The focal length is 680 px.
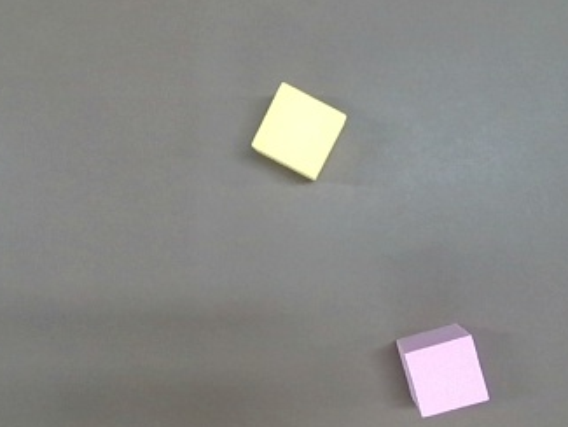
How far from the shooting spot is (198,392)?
2.124ft

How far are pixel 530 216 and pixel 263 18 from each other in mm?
308

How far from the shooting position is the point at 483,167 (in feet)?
2.069

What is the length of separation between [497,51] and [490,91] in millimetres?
37

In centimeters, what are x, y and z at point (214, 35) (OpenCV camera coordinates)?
(-6.5, -16.3, 64.4)

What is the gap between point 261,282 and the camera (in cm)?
64.3

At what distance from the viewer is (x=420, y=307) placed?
0.635 metres

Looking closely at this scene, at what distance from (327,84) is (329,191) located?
9.8 cm

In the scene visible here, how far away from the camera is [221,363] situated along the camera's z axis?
0.646 metres

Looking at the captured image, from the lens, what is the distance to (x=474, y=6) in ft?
2.068

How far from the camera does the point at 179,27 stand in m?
0.645

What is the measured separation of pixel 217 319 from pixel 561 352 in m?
0.328

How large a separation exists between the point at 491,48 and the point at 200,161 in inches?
11.34

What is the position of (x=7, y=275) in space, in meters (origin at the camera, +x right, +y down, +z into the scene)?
(-0.269, 0.061, 0.657)

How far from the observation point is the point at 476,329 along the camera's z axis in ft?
2.074

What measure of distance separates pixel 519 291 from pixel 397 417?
0.167 meters

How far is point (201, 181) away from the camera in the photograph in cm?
64.6

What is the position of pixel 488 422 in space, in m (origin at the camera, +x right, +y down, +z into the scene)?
(0.196, 0.200, 0.632)
